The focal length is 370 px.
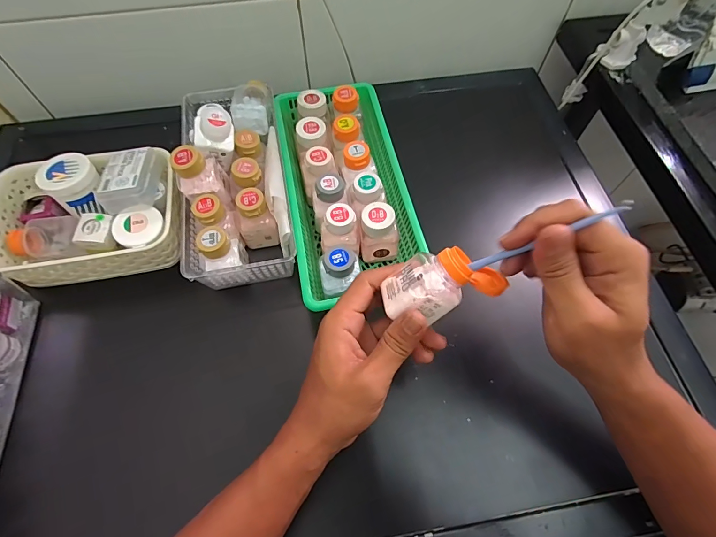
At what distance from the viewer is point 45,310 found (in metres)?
0.416

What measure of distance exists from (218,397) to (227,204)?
0.899ft

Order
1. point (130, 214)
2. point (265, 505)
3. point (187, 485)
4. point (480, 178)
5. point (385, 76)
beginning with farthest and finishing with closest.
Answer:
point (385, 76) → point (480, 178) → point (187, 485) → point (130, 214) → point (265, 505)

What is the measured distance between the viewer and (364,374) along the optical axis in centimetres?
26.3

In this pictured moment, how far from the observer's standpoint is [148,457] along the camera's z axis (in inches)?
17.47

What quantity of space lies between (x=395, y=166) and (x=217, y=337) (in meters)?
0.341

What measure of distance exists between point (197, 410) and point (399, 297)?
369 millimetres

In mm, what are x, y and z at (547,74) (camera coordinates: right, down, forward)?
(311, -317, 613)

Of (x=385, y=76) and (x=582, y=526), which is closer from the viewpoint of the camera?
(x=582, y=526)

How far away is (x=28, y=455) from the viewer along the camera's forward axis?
1.203 ft

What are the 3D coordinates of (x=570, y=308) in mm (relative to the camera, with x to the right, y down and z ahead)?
(133, 25, 234)

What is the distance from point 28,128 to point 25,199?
168 millimetres

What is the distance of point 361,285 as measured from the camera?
0.307 meters

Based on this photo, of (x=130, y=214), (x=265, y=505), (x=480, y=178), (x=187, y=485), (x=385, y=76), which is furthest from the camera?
(x=385, y=76)

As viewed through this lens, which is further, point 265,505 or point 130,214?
point 130,214

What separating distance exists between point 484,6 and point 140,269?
57.7cm

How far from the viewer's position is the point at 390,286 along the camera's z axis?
29.5 centimetres

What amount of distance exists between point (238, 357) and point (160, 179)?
0.267 metres

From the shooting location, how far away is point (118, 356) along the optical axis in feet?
1.492

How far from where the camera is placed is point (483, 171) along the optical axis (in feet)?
1.836

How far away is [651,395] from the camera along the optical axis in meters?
0.255

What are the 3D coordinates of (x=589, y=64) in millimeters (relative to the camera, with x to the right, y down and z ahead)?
(327, -289, 530)

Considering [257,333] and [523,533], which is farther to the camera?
[257,333]
